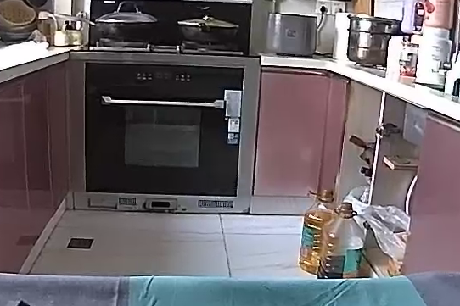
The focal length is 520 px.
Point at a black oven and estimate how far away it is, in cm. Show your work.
Position in the image: (166, 136)
Endpoints: (81, 128), (254, 134)
Apparent size = √((254 − 81)² + (134 − 128)²) = 173 px
Physical size ≈ 79.6 cm
Distance = focal length × physical size / apparent size = 520 × 79.6 / 173 = 239.3 cm
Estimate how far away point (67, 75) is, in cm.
221.9
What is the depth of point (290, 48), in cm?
244.4
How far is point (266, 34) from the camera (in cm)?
248.6
